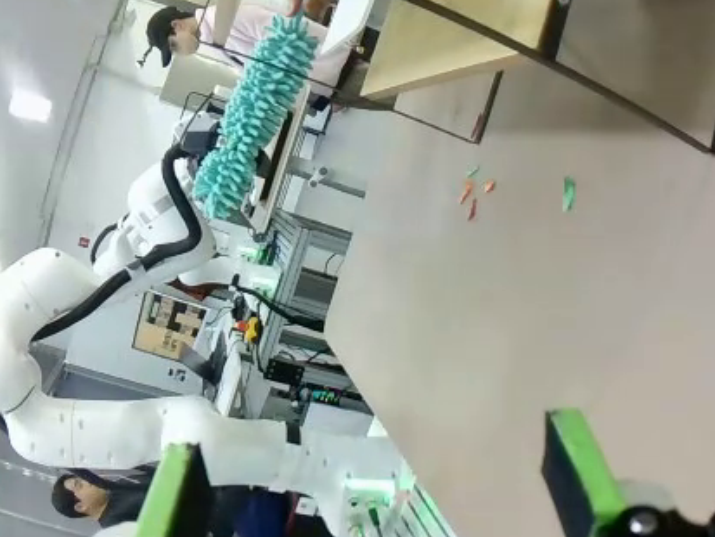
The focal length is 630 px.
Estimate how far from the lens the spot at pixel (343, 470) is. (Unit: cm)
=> 91.9 cm
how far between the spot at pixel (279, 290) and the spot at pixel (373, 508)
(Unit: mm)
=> 1222 mm
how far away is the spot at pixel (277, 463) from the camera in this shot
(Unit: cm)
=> 89.9 cm
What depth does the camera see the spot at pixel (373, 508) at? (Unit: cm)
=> 92.1 cm
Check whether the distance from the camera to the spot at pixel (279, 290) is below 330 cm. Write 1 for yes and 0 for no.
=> 1
